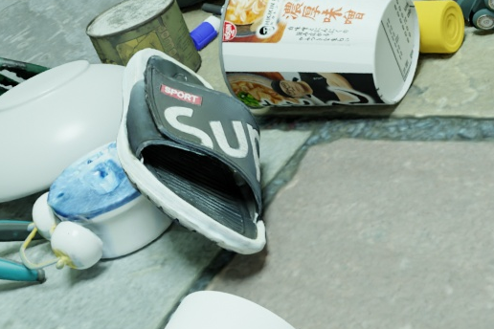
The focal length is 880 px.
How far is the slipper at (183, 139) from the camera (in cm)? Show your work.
Opposite edges: (138, 52), (260, 251)
True size across the view ~ 17.0 cm
Size in pixels = sqrt((260 - 138)**2 + (251 - 52)**2) = 233 px
Distance from the camera = focal length * true size / size in pixels = 880 * 17.0 / 233 = 64.2 cm
